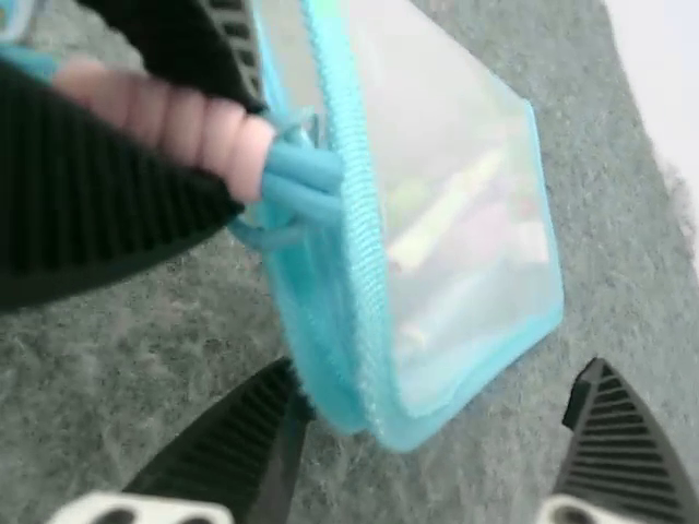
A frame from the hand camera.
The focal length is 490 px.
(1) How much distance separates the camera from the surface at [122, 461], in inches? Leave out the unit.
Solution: 6.3
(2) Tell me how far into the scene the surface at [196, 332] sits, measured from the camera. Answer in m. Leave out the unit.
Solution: 0.180
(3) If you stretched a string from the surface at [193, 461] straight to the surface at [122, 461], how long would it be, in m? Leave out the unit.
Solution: 0.095
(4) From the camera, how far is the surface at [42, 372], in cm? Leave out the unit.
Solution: 15.4
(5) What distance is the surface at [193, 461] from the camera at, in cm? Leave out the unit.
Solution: 8.5
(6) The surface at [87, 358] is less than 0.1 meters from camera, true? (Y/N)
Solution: N
